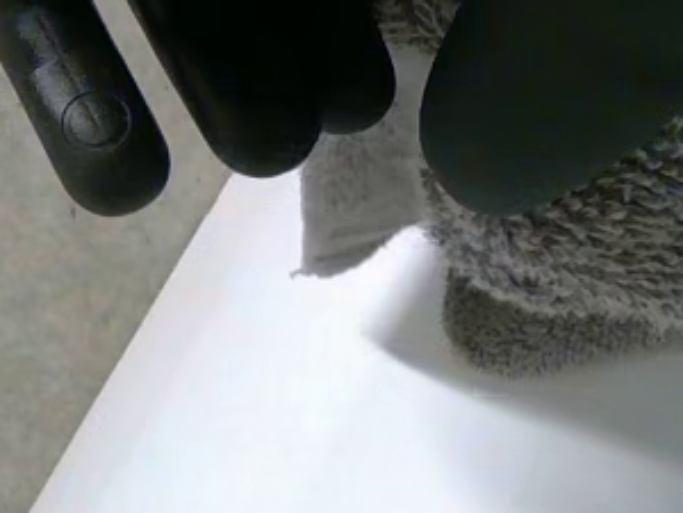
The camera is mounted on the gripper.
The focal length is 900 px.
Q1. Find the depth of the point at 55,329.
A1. Maybe 0.766 m.

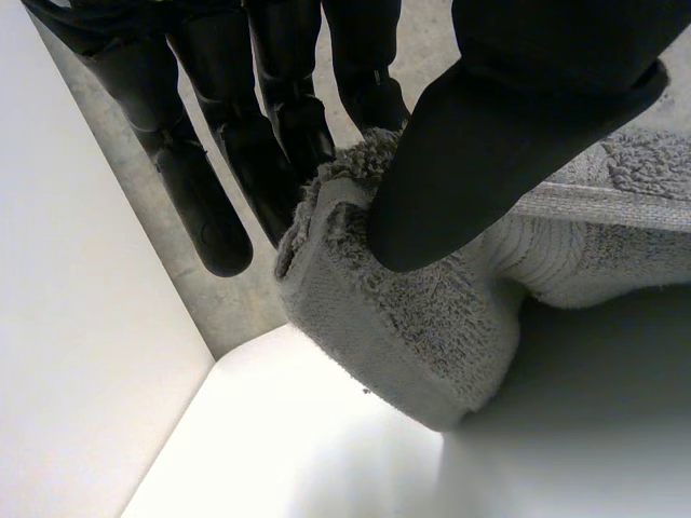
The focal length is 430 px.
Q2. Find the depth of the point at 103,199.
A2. Maybe 0.538 m.

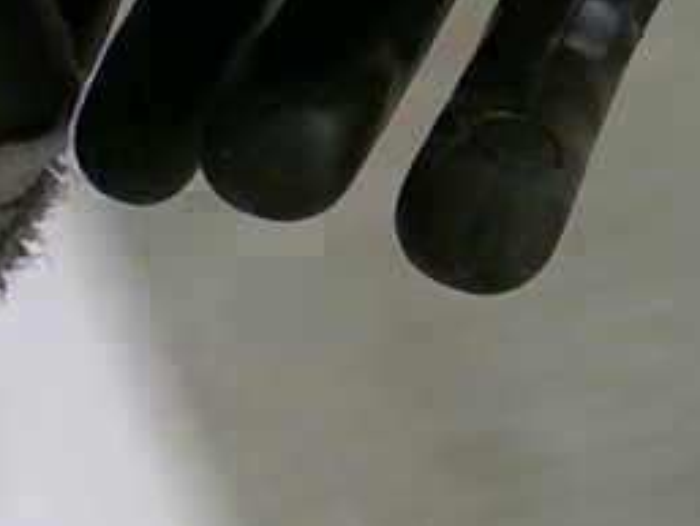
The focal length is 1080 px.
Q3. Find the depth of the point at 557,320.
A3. Maybe 0.551 m.

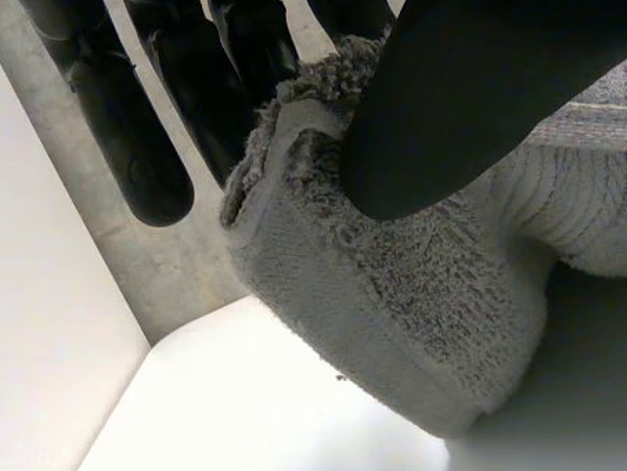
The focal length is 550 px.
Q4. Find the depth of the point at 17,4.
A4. Maybe 0.582 m.

